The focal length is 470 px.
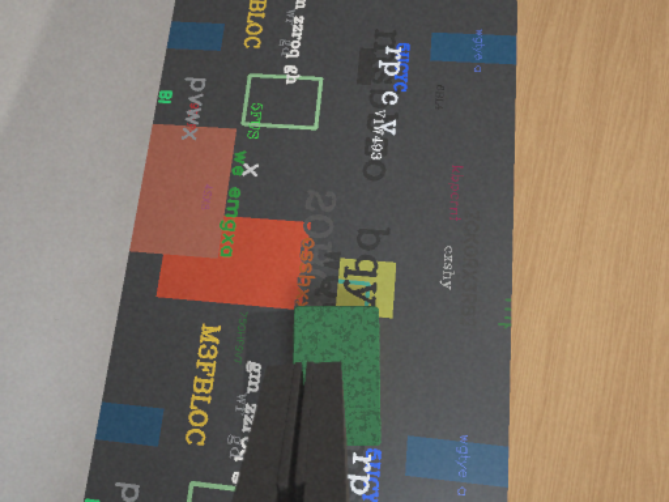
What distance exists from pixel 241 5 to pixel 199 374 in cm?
35.8

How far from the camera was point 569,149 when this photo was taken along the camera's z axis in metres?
0.420

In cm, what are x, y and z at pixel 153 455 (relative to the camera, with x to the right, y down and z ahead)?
(-15.0, 16.9, 38.9)

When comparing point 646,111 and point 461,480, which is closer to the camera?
point 461,480

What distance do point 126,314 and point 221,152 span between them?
169mm

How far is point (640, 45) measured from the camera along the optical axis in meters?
0.436

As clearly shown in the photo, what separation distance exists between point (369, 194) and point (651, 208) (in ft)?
0.795

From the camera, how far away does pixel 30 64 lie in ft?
3.976

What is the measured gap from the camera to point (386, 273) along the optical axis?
1.336 feet

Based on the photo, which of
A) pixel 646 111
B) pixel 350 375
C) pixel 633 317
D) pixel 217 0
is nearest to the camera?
pixel 350 375

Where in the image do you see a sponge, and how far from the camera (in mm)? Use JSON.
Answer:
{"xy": [357, 356], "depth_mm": 359}

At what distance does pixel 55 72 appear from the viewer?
1.202 m

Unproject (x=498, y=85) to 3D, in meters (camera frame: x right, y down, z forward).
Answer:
(0.152, -0.153, 0.436)

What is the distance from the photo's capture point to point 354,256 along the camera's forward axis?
0.412 meters

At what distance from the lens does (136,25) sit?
3.988 ft

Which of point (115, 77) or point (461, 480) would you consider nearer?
point (461, 480)

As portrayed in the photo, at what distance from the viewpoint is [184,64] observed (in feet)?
1.513

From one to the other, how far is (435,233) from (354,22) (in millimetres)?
223
